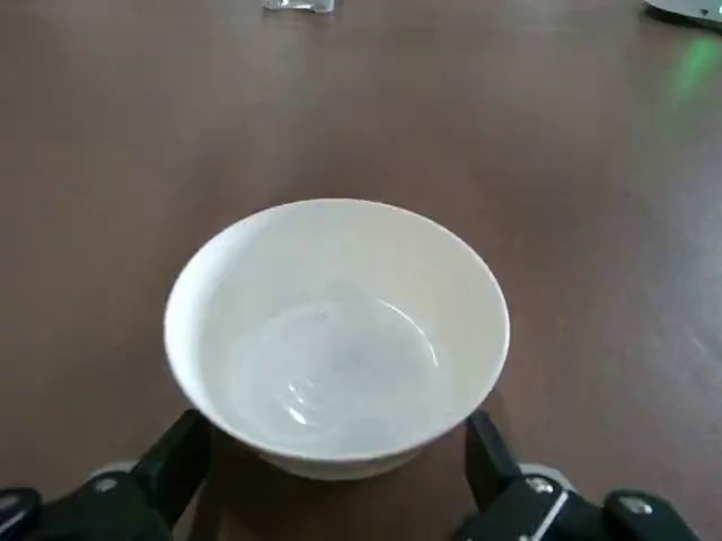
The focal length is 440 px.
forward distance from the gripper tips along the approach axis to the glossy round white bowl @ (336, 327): 4 cm.
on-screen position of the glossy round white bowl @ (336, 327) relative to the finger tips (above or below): Above.
